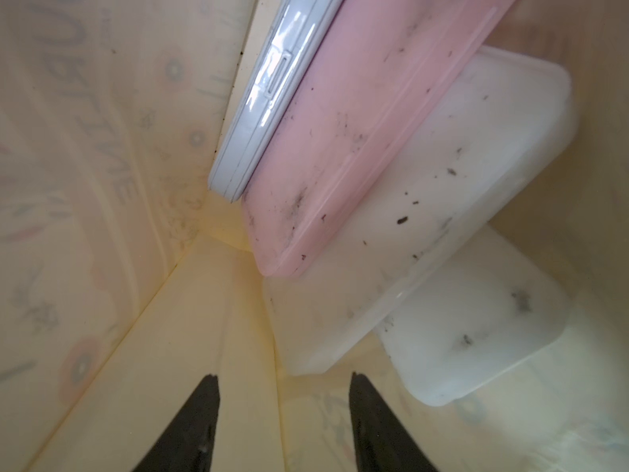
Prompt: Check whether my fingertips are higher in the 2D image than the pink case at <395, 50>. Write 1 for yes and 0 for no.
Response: 0

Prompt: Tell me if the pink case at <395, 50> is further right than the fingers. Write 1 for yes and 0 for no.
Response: 1

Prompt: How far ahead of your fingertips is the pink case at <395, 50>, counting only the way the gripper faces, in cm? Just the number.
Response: 8.8

